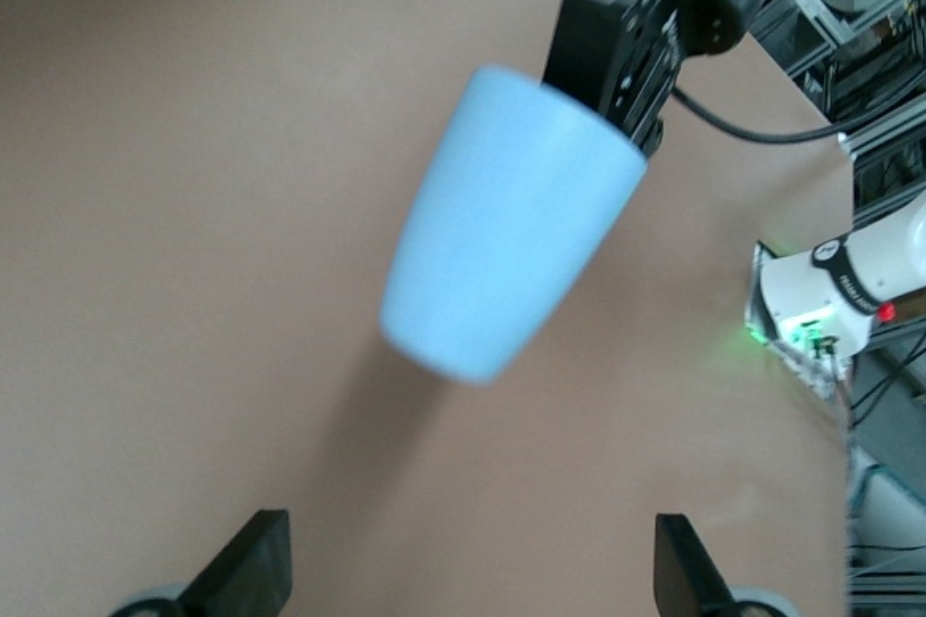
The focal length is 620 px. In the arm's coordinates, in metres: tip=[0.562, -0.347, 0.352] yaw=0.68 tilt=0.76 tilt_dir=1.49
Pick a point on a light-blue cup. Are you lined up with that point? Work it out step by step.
Light-blue cup: pixel (532, 177)
Spot straight below the gripper: (230, 562)
Gap right in the image ≈ 0.042 m
Gap up in the image ≈ 0.144 m
Image right, in the arm's axes = (cos(yaw), sin(yaw)) = (cos(0.68), sin(0.68)) = (0.778, 0.629)
Image up, in the arm's axes = (-sin(yaw), cos(yaw)) = (-0.629, 0.778)
Move = gap right * image right + gap up * image up = 0.042 * (0.778, 0.629) + 0.144 * (-0.629, 0.778) = (-0.058, 0.138) m
Target = tip + move = (0.562, -0.347) + (-0.058, 0.138) = (0.504, -0.209) m
Length of the move = sqrt((-0.058)^2 + 0.138^2) = 0.150 m
Lined up (within 0.02 m)? 0.150 >= 0.02, so no
